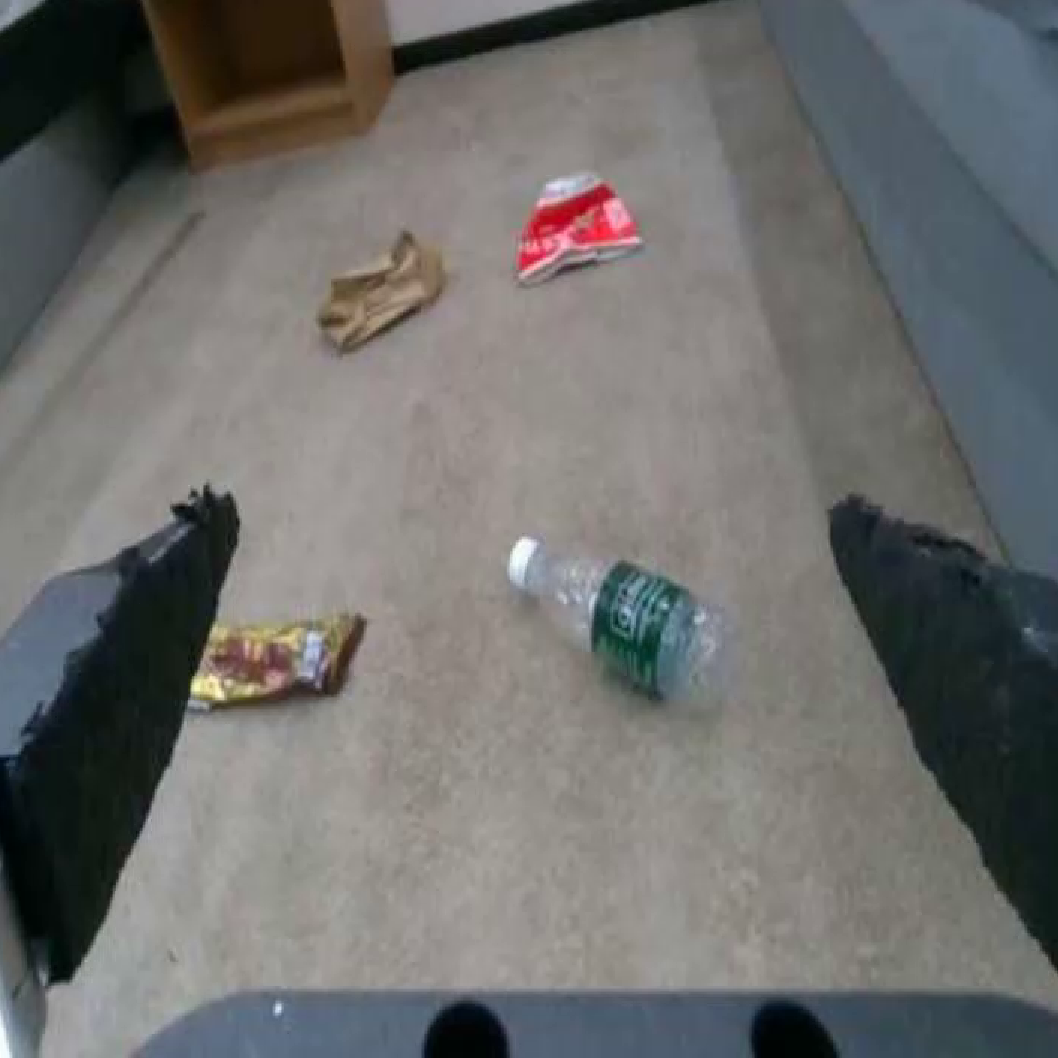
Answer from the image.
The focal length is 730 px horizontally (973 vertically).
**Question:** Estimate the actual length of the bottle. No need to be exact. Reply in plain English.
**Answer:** It measures roughly 178mm.

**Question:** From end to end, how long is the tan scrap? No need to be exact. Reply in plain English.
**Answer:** Probably 180mm.

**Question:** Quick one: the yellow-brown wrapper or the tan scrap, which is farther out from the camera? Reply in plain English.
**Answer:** The tan scrap.

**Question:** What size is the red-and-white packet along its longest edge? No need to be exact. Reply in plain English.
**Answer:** I'd put the red-and-white packet at 148mm.

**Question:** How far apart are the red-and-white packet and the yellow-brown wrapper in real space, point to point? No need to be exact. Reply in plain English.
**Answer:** They're about 604mm apart.

